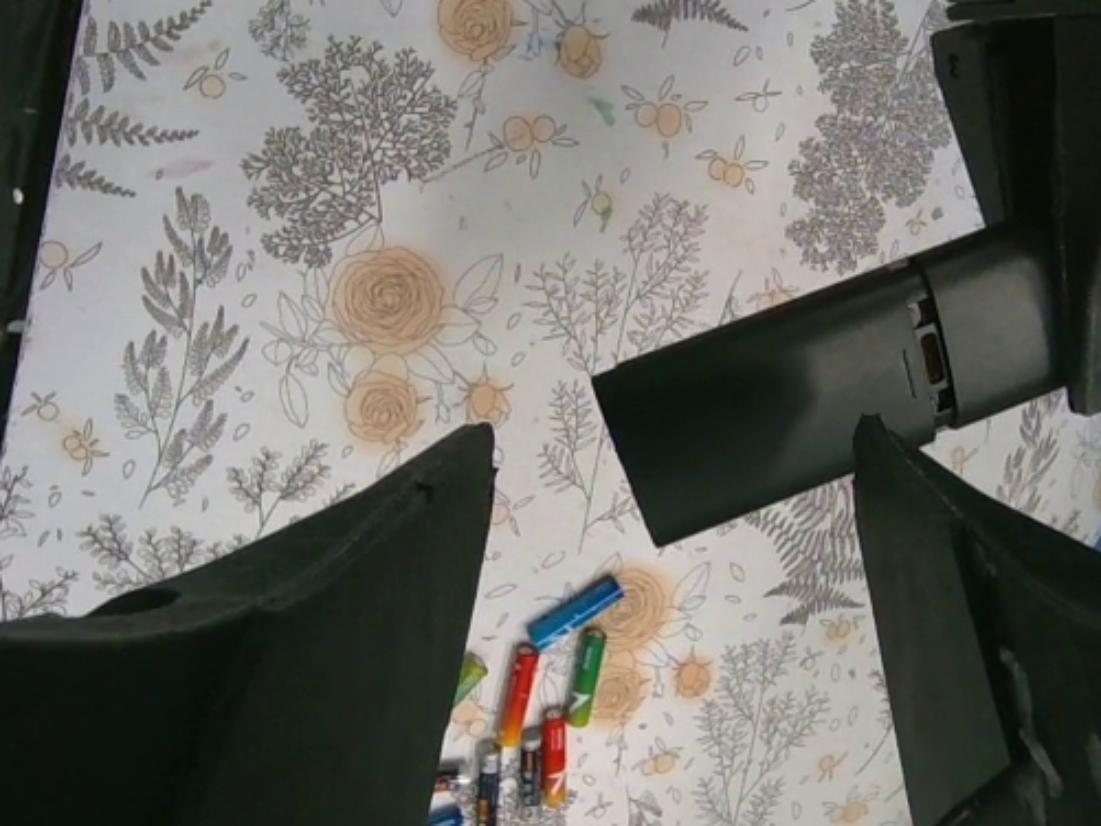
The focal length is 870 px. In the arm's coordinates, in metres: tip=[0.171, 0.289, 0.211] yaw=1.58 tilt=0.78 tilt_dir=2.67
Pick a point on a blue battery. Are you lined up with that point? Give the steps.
Blue battery: pixel (574, 614)
Spot straight below the gripper: (645, 417)
Offset right in the picture ≈ 0.038 m (measured parallel to the ground, though from here the point appears left of the landing spot)
Offset up in the picture ≈ -0.143 m
Picture right, in the arm's axes = (cos(yaw), sin(yaw)) = (cos(1.58), sin(1.58)) = (-0.009, 1.000)
Picture up, in the arm's axes = (-sin(yaw), cos(yaw)) = (-1.000, -0.009)
Move = offset right × picture right + offset up × picture up = 0.038 × (-0.009, 1.000) + (-0.143) × (-1.000, -0.009) = (0.143, 0.039) m
Goal = tip + move = (0.171, 0.289) + (0.143, 0.039) = (0.314, 0.328) m
Length of the move = √(0.143² + 0.039²) = 0.148 m
Lined up (within 0.02 m)? 0.148 ≥ 0.02, so no
